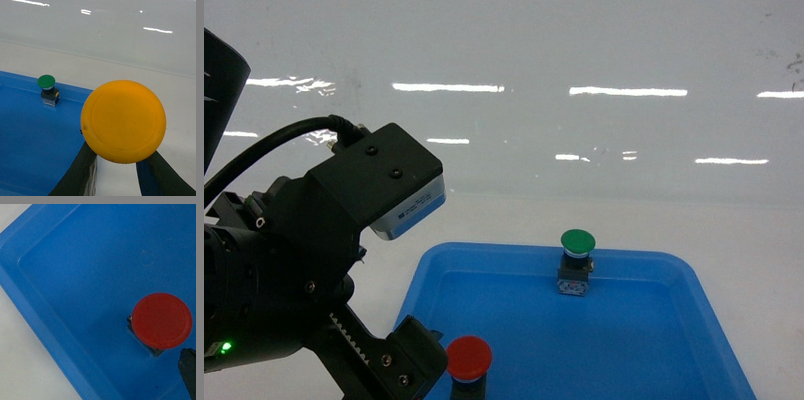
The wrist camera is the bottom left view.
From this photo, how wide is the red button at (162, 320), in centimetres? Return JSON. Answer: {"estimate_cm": 3.8}
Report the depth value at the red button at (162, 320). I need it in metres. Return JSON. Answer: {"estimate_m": 0.152}
